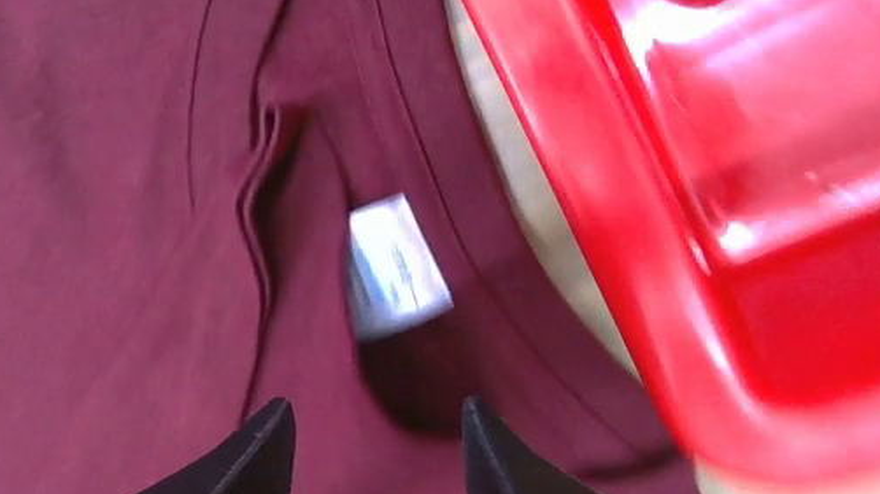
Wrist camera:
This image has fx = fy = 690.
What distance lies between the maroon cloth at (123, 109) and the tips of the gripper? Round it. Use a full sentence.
From the end effector fingertips to the maroon cloth at (123, 109) it is 12 cm.

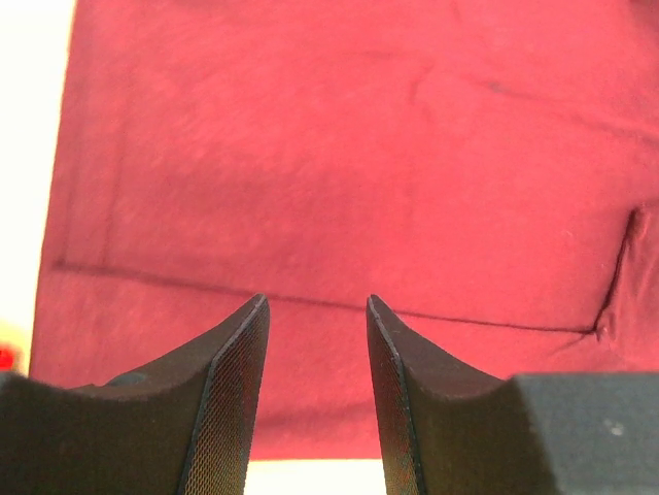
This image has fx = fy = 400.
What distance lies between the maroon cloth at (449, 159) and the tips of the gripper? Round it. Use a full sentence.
From the end effector fingertips to the maroon cloth at (449, 159) it is 16 cm.

